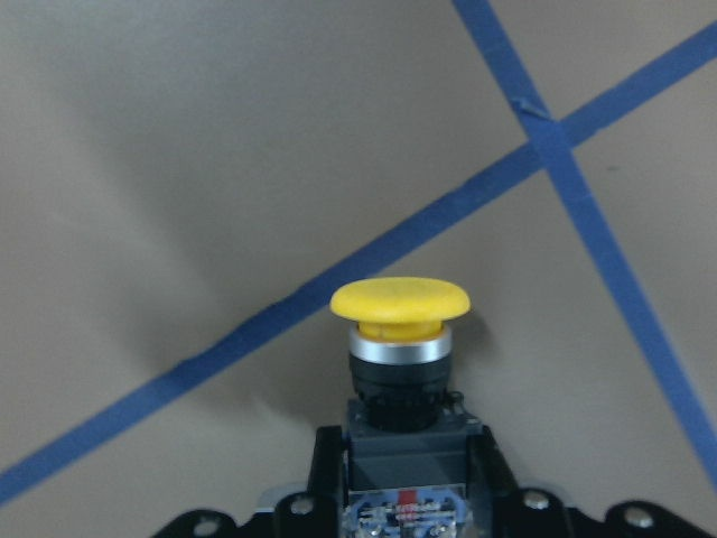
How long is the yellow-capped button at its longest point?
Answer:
3.9 centimetres
